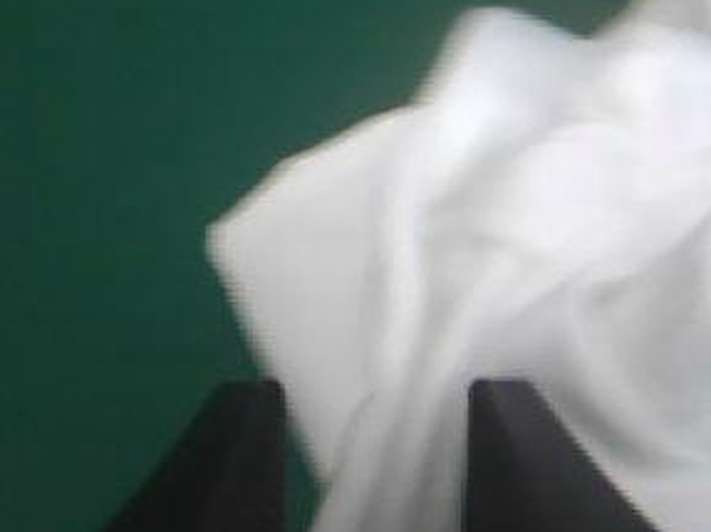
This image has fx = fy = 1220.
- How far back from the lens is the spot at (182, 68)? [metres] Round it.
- Roughly 0.31 metres from the viewpoint.
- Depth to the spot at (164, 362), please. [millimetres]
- The camera is 301 millimetres from the spot at (164, 362).
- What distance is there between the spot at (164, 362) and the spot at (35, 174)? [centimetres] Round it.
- It's about 7 centimetres.
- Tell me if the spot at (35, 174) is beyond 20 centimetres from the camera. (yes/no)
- yes
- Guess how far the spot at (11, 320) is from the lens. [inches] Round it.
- The camera is 13 inches from the spot at (11, 320).
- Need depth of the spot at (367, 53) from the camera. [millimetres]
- Somewhere near 284 millimetres.
